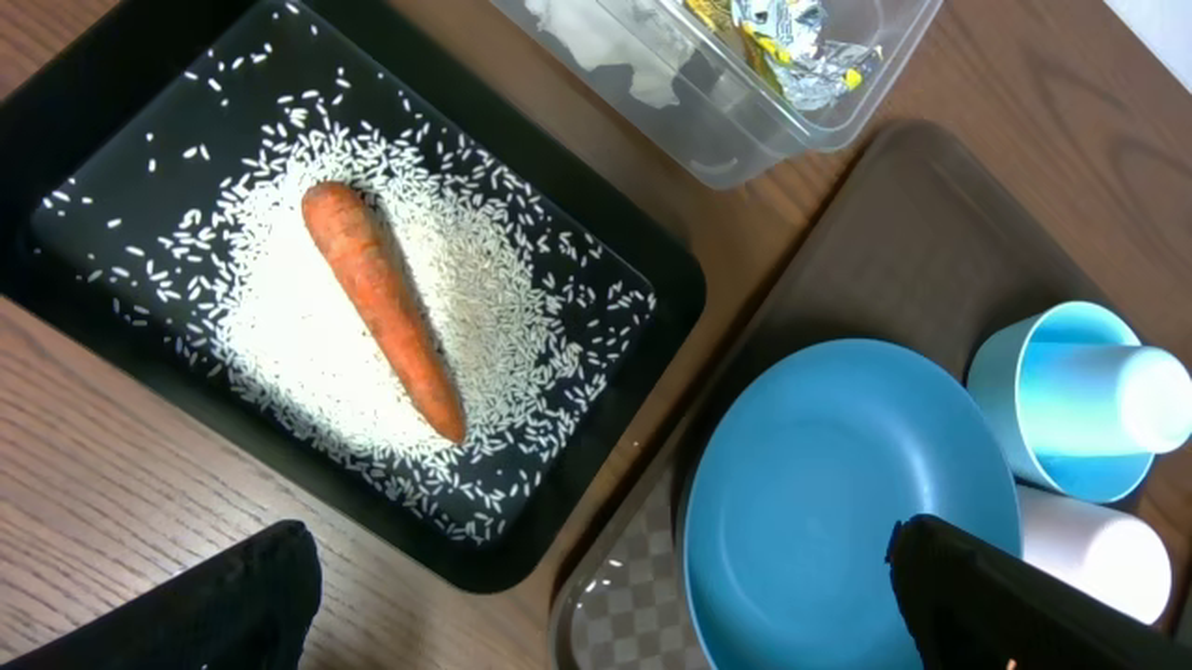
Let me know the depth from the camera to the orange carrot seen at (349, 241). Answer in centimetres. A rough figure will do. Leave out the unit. 26
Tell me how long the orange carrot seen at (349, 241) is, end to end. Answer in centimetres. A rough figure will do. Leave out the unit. 13
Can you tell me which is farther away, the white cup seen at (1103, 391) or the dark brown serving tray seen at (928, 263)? dark brown serving tray
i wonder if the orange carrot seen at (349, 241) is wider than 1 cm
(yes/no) yes
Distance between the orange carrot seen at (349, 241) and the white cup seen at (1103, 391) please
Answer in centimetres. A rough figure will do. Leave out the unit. 38
